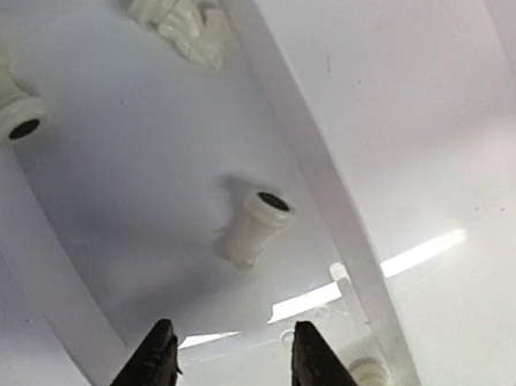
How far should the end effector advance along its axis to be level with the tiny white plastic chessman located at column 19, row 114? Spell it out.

One inch

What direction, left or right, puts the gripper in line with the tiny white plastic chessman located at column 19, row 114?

Left

